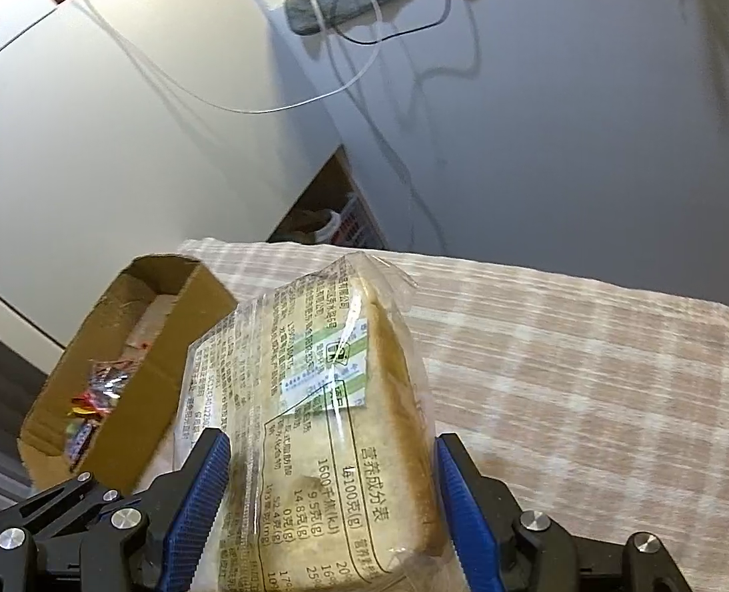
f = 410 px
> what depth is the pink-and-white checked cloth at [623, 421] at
About 18.7cm
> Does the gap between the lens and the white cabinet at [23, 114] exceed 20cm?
Yes
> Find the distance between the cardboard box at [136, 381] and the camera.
About 28.4cm
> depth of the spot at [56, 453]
About 34.3cm
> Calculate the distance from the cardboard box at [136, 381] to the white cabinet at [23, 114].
About 37.4cm
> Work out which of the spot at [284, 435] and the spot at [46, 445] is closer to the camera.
The spot at [284, 435]
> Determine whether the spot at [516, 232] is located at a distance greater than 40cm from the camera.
Yes
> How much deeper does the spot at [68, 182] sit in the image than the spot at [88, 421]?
About 7.2cm
